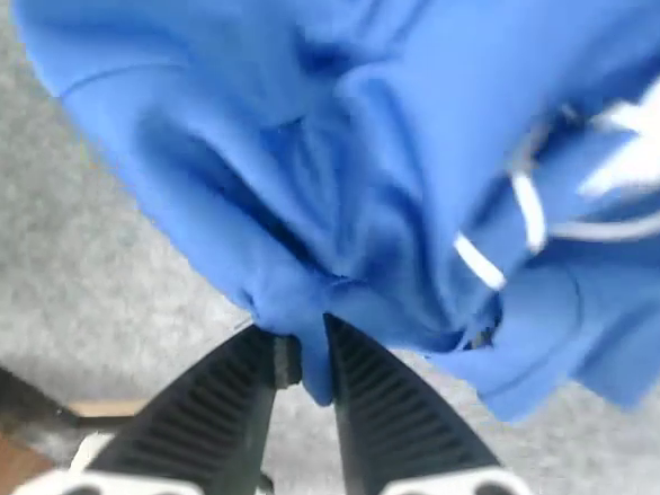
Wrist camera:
Tell me whether the point at <12, 467> is closer to the camera than the point at <252, 367>. (yes/no)
no
Going by depth from the camera, is the point at <11, 316> the nearer one relative to the point at <618, 268>? (yes/no)
no
Less than 38 cm from the camera: is that where the point at <636, 491> is? (yes/no)
yes
